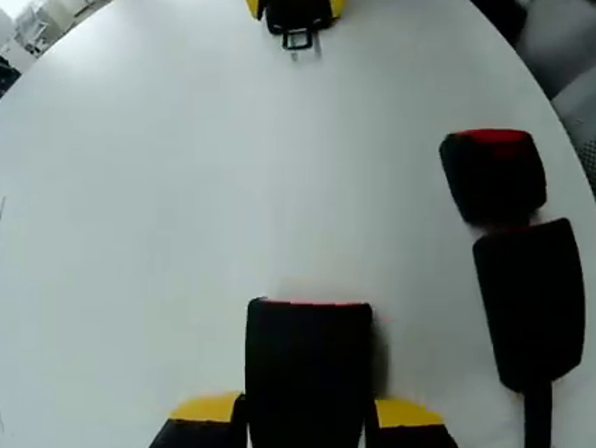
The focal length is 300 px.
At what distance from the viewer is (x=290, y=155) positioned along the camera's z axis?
16.1cm

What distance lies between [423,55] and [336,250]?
0.153 metres

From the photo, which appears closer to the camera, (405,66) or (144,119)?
(405,66)

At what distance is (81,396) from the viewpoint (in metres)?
0.137

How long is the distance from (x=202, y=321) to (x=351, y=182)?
0.104 m

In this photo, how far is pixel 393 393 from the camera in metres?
0.115

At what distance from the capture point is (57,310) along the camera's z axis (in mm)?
160

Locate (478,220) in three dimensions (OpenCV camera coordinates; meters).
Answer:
(0.088, -0.003, 0.128)

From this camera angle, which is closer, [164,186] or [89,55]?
[164,186]

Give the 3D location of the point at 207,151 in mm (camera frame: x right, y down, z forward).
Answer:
(-55, -45, 173)

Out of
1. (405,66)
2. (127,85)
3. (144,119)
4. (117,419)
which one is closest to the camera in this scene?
(117,419)

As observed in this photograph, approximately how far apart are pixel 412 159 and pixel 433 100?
0.160ft

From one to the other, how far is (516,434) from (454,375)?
2.22 inches

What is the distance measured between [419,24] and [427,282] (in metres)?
0.200

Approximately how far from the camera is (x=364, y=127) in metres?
0.160

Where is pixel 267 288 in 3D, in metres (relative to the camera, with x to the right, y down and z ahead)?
(-0.015, 0.031, 0.140)

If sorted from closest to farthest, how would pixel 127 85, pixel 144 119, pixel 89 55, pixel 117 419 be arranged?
pixel 117 419, pixel 144 119, pixel 127 85, pixel 89 55

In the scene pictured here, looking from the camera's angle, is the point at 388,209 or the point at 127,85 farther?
the point at 127,85

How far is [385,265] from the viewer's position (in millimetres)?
134

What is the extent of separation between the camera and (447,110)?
0.512ft

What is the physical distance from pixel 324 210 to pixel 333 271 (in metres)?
0.031

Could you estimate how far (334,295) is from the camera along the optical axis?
134mm

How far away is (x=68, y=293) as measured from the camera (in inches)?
6.39
